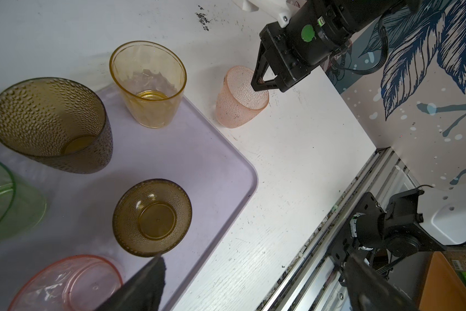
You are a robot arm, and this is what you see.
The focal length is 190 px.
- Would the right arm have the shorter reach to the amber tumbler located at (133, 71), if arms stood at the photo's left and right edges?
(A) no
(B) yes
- (A)
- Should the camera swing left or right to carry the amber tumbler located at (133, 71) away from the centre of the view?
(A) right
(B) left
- (A)
